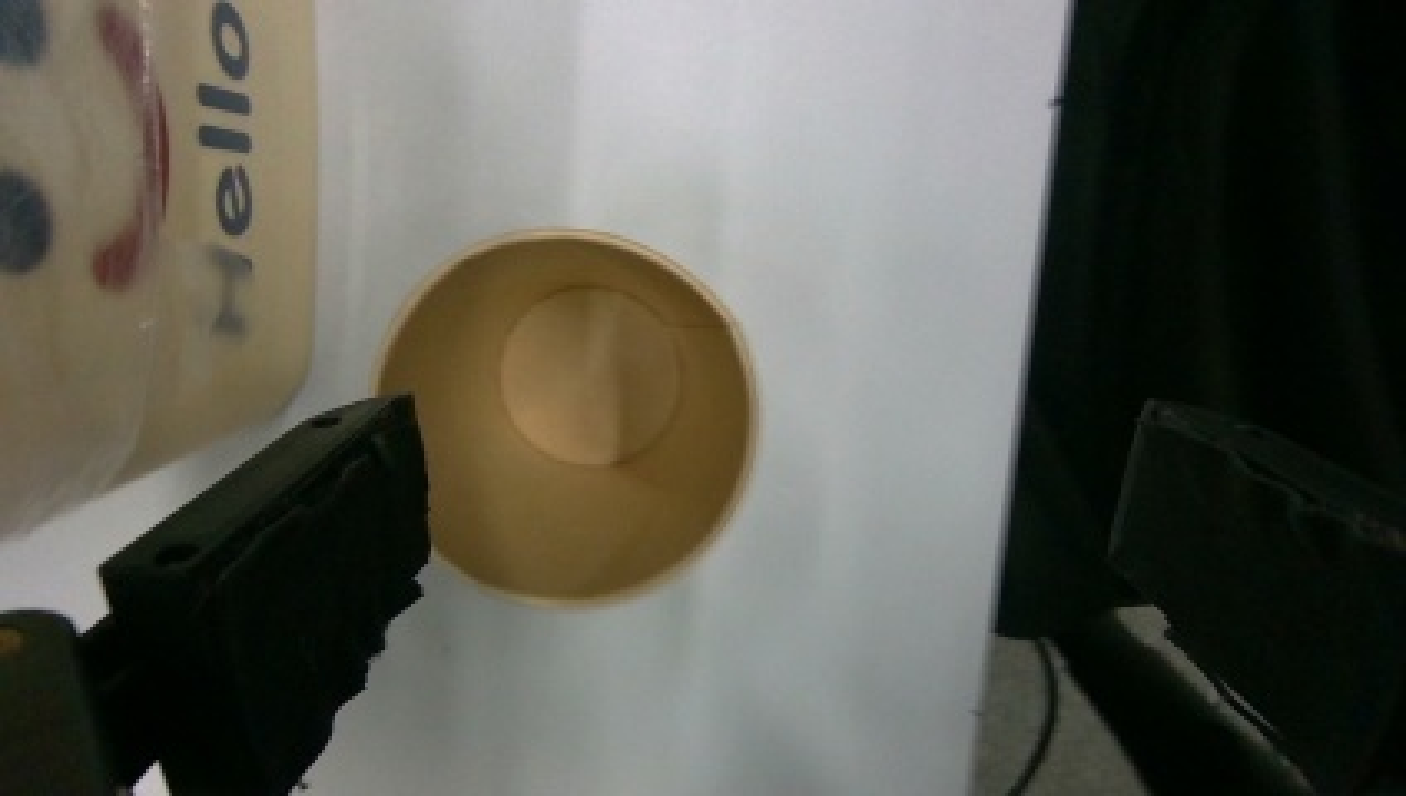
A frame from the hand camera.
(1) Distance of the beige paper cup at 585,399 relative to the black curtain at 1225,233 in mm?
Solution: 181
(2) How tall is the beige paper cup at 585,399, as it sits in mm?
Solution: 77
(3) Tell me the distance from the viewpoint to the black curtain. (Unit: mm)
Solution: 190
